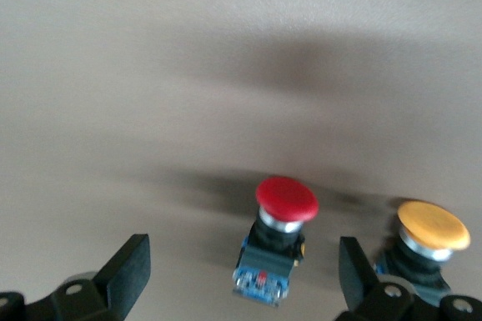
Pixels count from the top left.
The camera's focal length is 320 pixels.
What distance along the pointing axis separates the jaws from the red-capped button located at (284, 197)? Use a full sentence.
The red-capped button located at (284, 197) lies ahead of the gripper tips, along the gripper axis, by 2.8 centimeters.

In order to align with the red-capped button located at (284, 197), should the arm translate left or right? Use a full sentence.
The lateral correction needed for the red-capped button located at (284, 197) is to the right.

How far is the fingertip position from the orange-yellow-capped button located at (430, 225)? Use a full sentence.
From the end effector fingertips to the orange-yellow-capped button located at (430, 225) it is 10.6 centimeters.

